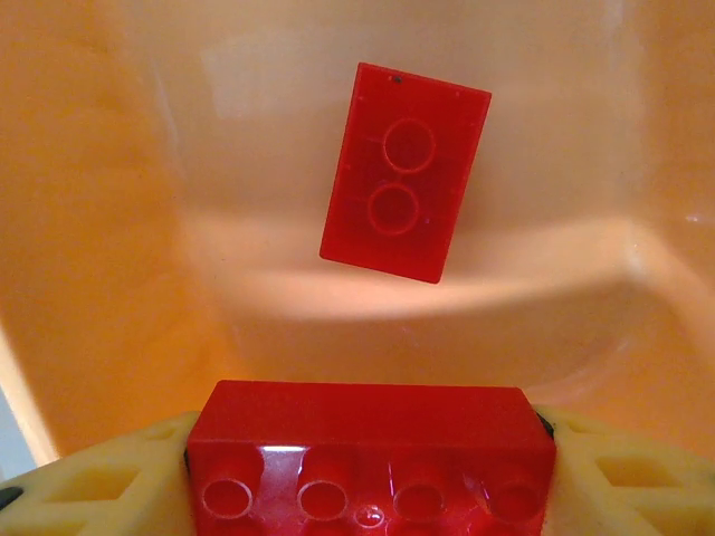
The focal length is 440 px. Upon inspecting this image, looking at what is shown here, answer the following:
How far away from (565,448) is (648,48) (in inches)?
4.06

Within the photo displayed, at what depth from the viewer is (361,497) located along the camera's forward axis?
0.232 feet

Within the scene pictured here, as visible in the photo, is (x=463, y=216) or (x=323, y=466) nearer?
(x=323, y=466)

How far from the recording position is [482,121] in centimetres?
10.3

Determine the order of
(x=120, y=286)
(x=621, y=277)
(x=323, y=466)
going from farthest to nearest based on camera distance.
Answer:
(x=621, y=277)
(x=120, y=286)
(x=323, y=466)

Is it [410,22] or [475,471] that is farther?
[410,22]

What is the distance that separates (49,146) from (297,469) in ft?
0.280

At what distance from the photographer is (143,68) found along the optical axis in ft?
0.398

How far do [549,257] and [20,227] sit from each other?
0.133 m

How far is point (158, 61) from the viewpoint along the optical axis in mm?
121

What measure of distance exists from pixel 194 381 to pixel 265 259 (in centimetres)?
4.1

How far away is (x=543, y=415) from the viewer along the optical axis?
83 millimetres

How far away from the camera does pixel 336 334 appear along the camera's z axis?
14.1 centimetres

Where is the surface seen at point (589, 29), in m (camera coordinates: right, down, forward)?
(0.062, -0.065, 0.117)

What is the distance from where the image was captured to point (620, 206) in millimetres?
126

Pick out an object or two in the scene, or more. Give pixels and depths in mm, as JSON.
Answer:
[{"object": "long red lego", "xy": [369, 430], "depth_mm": 72}]

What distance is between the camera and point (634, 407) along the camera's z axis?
122 millimetres

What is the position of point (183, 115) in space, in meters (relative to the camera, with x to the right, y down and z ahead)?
(-0.051, -0.044, 0.125)
